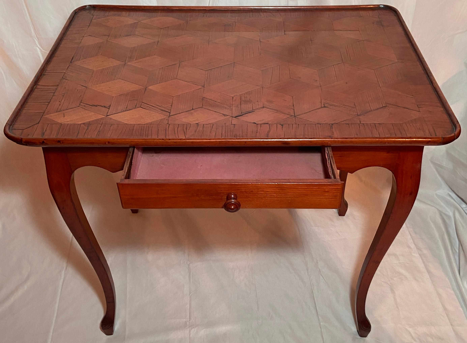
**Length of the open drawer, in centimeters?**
Around 43 centimeters

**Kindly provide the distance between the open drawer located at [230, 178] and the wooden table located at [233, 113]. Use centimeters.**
Around 13 centimeters

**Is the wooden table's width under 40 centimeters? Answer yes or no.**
No

